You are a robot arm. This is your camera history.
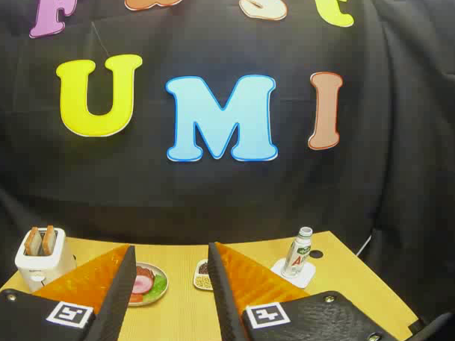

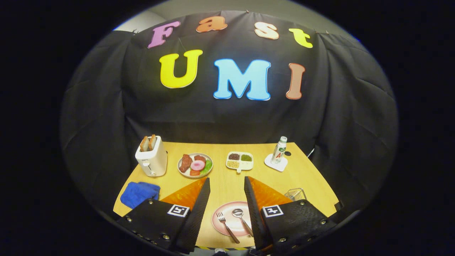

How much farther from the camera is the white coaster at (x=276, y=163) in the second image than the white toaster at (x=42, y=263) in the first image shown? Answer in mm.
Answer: 279 millimeters.
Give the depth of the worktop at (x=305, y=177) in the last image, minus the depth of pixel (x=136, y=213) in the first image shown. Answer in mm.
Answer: -259 millimeters.
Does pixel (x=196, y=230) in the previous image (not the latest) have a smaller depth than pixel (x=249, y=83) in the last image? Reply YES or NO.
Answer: NO.
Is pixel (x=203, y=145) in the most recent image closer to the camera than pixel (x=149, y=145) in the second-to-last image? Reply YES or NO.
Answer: NO.
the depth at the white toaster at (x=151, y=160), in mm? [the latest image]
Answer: Roughly 422 millimeters.
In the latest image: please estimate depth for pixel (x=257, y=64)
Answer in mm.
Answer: Roughly 585 millimeters.
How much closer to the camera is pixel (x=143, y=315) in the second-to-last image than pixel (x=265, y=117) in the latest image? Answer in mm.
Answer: 289 millimeters.
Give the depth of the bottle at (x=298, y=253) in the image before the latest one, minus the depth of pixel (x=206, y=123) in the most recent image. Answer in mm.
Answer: -114 millimeters.
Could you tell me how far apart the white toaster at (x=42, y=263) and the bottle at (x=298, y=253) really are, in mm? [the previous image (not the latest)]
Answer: Roughly 672 millimeters.
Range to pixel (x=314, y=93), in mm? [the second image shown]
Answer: Roughly 692 millimeters.
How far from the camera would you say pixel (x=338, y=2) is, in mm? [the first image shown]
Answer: Roughly 704 millimeters.
